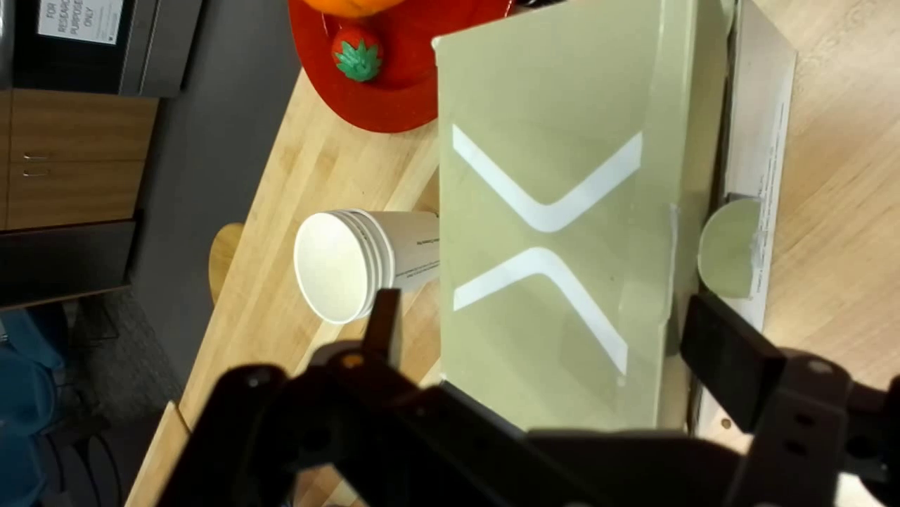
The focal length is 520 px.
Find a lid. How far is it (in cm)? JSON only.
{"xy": [582, 106], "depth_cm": 17.5}
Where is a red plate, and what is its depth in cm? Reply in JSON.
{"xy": [389, 104], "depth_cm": 43.2}
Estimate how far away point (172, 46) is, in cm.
247.7
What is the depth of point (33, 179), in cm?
257.8
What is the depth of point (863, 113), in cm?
25.4
